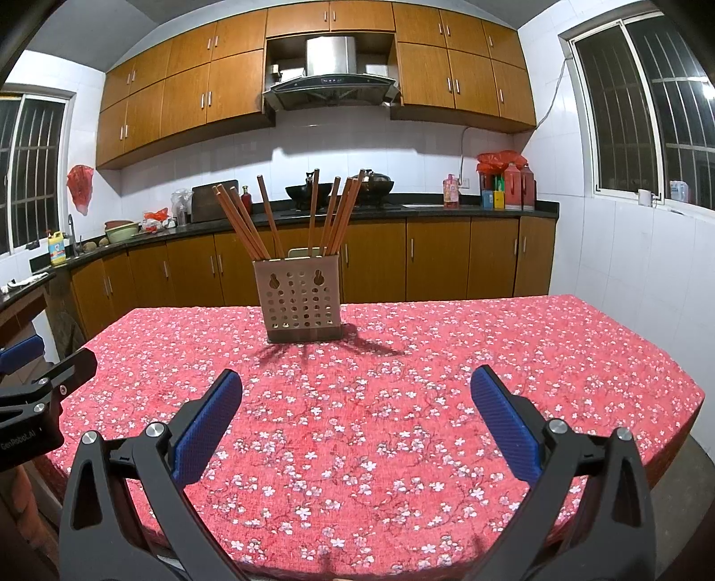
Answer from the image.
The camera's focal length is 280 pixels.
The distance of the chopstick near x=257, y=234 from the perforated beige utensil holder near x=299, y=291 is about 0.108 meters.
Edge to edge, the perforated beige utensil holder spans 0.126 meters.
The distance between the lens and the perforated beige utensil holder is 0.418 meters.
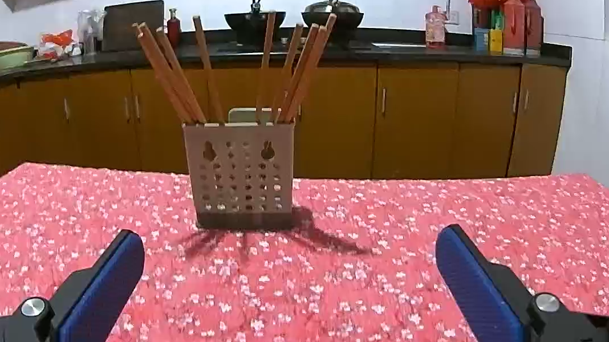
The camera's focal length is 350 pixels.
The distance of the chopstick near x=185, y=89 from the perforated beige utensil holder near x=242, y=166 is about 0.114 meters.
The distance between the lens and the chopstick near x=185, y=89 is 0.368 meters.
